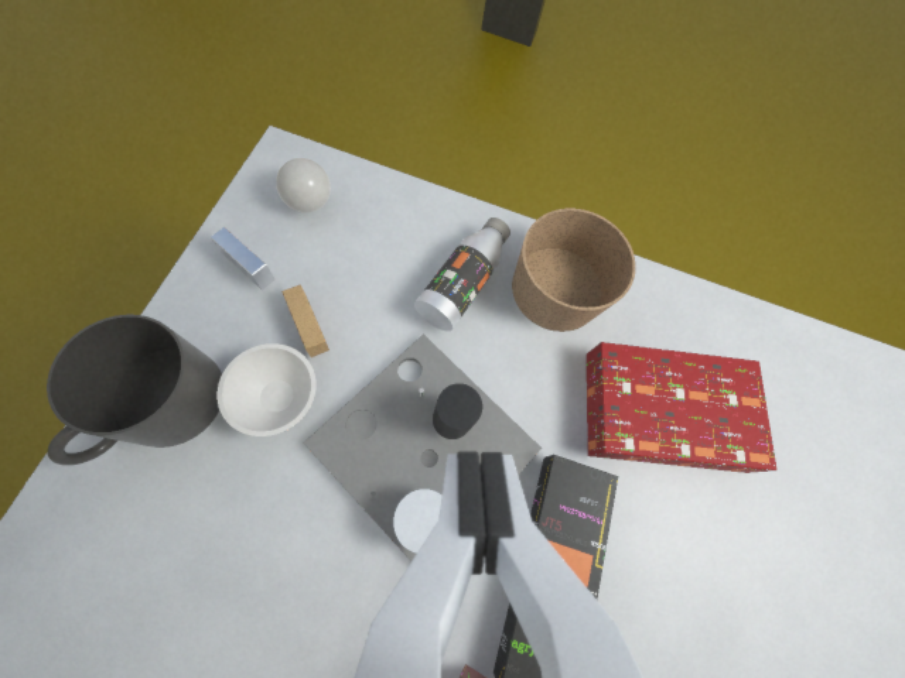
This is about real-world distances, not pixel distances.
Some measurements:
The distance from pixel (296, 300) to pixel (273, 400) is 4.0 inches.
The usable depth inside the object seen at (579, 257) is 2.5 inches.
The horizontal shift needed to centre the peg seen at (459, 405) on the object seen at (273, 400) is 6.8 inches.
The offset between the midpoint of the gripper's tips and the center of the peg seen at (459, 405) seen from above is 2.7 inches.
